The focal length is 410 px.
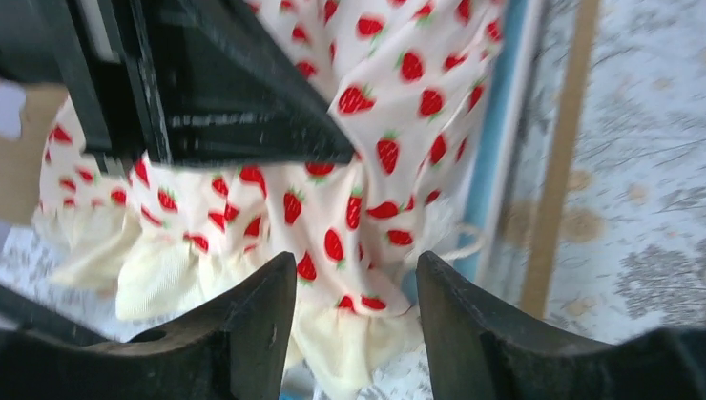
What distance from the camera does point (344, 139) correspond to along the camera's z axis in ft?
0.61

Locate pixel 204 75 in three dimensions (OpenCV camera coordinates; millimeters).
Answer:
(-58, -49, 163)

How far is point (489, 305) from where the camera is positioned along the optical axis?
91 mm

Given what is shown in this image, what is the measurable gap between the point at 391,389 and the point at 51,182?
1.161 feet

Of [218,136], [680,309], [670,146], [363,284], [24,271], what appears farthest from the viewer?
[24,271]

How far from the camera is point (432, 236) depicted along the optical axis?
22.5cm

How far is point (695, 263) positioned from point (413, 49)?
0.887 feet

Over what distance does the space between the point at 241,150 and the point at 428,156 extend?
95 millimetres

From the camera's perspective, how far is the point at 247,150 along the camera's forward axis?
186 mm

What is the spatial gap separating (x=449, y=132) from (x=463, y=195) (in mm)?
65

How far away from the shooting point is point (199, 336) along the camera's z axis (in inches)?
2.87

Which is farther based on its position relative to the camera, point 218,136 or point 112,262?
point 112,262

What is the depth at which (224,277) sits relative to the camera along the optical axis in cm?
28.6

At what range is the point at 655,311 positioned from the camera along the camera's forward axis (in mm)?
297

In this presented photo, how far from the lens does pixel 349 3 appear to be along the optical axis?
242 mm

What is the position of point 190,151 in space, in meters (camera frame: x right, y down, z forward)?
(-0.070, -0.021, 0.179)

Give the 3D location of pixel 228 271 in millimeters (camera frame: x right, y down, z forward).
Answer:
(-85, 49, 282)

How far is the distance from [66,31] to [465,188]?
0.738 ft

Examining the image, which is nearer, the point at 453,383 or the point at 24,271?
the point at 453,383

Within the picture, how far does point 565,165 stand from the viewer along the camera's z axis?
0.35 meters

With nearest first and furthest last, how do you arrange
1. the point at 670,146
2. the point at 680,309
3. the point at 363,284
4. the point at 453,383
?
the point at 453,383, the point at 363,284, the point at 680,309, the point at 670,146

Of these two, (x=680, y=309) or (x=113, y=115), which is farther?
(x=680, y=309)

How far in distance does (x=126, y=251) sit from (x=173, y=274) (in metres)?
0.05
